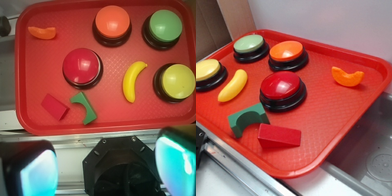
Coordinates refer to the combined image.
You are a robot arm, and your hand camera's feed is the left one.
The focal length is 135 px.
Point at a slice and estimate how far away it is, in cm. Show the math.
Pixel: (42, 32)
Edges: (29, 32), (55, 33)
Apparent span = √((55 − 29)² + (33 − 32)²) = 26 px
True span ≈ 5.8 cm
Depth = focal length × true span / apparent span = 135 × 5.8 / 26 = 30.1 cm
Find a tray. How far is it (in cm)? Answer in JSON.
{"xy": [106, 120], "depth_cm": 29.4}
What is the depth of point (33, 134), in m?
0.29
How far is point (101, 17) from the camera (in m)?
0.27
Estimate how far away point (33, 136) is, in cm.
29.7
